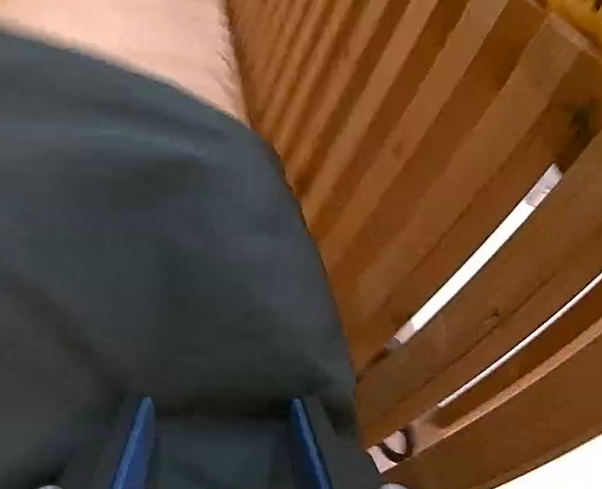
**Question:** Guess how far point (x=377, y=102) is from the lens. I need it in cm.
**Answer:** about 27 cm

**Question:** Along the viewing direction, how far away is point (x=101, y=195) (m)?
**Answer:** about 0.13 m

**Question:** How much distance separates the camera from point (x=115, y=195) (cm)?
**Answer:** about 13 cm

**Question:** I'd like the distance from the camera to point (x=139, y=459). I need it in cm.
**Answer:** about 9 cm

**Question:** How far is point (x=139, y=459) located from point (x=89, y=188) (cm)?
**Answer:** about 8 cm

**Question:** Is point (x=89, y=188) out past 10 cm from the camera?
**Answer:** yes

